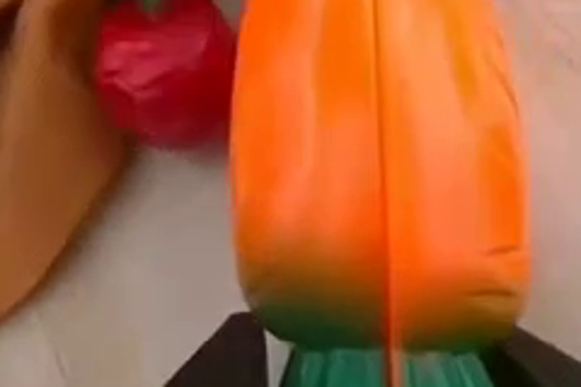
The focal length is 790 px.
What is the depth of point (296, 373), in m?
0.087
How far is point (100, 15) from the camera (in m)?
0.124
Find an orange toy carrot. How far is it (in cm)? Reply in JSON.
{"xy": [381, 230], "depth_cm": 8.1}
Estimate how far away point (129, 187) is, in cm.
13.8
